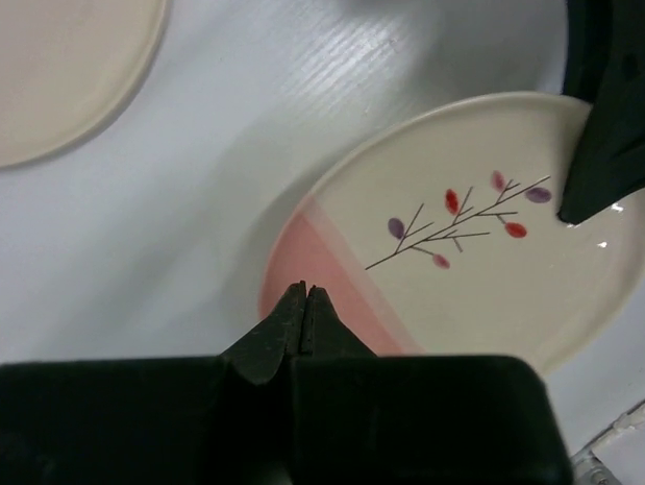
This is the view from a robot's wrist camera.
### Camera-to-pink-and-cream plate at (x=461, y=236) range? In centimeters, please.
19.3

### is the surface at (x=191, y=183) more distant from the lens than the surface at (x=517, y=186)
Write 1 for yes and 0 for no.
1

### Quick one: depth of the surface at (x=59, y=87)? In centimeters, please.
19.6

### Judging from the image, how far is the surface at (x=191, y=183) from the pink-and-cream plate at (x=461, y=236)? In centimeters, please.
14.1

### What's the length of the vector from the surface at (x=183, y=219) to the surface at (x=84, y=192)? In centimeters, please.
5.1

